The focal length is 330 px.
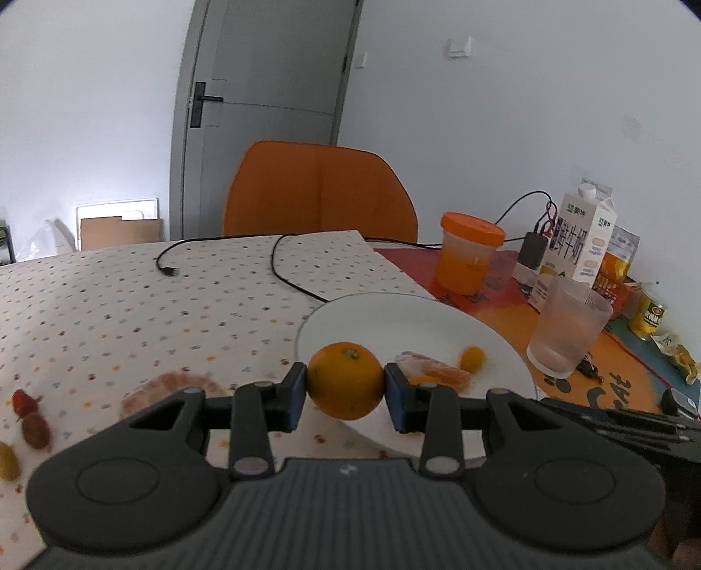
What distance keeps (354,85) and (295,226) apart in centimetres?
119.3

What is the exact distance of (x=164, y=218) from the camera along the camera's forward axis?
1.439 metres

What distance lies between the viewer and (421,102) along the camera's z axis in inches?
42.65

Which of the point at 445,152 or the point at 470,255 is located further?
the point at 445,152

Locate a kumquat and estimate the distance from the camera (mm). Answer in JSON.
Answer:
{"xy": [472, 358], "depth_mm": 286}

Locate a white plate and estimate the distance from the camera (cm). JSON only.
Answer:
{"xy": [394, 320], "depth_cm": 32.9}

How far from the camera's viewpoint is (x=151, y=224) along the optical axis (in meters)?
1.362

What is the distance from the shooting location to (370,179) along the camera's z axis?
0.784 metres

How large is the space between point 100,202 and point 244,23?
1.124 metres

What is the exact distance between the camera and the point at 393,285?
452 mm

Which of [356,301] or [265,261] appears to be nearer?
[356,301]

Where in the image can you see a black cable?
[272,261]

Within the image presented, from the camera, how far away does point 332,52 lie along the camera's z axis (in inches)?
54.98

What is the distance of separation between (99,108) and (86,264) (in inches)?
51.98

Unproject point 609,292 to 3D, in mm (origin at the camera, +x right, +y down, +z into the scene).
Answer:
(518, -1, 499)

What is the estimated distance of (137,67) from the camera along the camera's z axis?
100.4 cm

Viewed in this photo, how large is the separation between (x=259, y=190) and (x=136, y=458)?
2.169 feet

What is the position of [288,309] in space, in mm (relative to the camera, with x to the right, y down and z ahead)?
(-65, 18, 348)

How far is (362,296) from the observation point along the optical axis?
327 millimetres

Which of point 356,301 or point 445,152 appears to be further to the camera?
point 445,152
